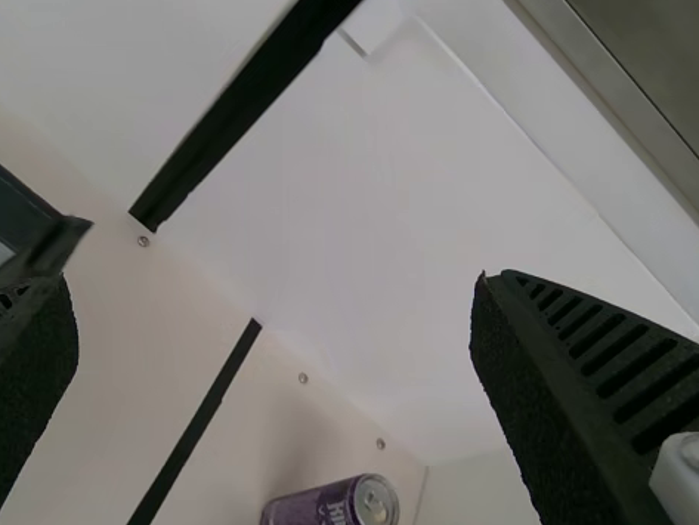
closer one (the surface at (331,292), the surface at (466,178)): the surface at (466,178)
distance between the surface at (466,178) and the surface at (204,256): 0.324 metres
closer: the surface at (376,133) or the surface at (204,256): the surface at (376,133)
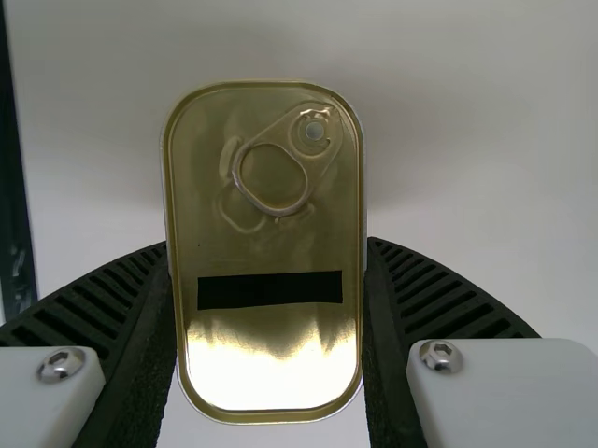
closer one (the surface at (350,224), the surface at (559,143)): the surface at (350,224)
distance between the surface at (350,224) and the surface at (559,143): 0.129 metres
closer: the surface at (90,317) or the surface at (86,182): the surface at (90,317)
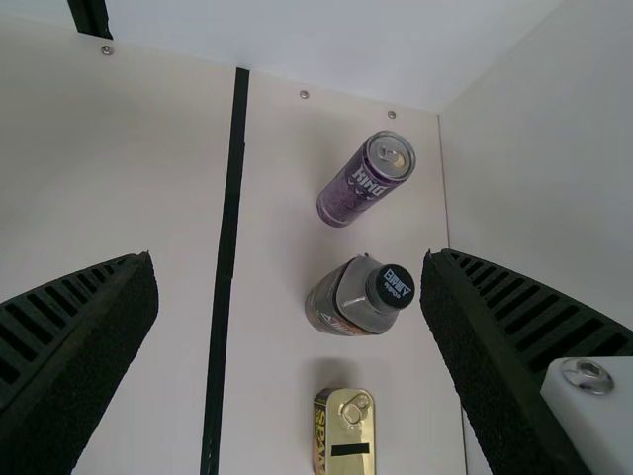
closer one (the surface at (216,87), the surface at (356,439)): the surface at (356,439)
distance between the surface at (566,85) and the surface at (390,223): 0.253 metres
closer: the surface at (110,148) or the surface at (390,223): the surface at (110,148)
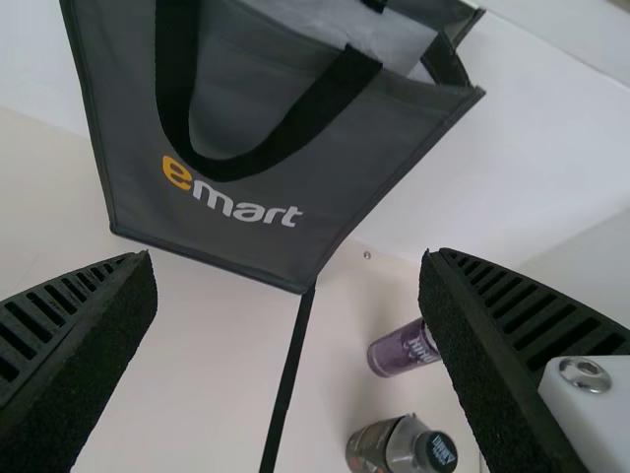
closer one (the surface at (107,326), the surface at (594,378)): the surface at (594,378)
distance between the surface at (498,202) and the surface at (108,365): 0.546 metres
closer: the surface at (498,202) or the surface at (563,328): the surface at (563,328)
